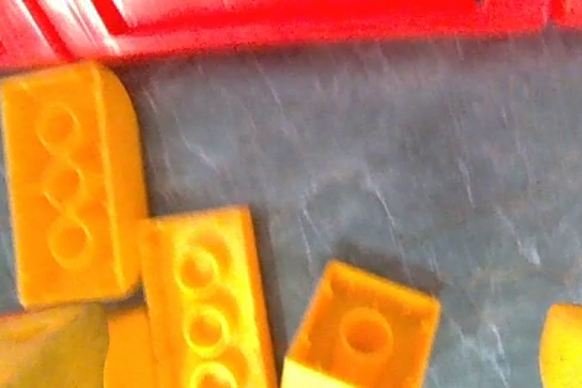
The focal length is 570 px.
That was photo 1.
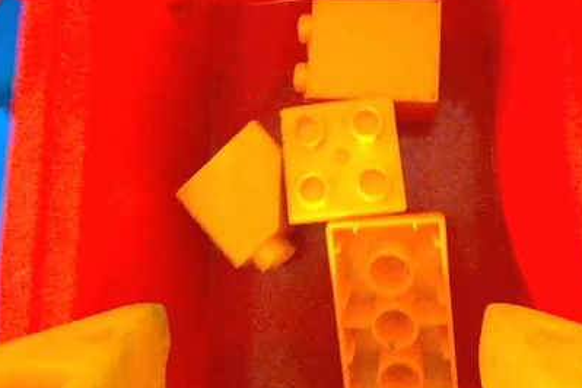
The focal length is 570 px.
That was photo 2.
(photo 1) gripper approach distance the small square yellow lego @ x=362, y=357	30 millimeters
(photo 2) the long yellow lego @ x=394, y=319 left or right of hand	right
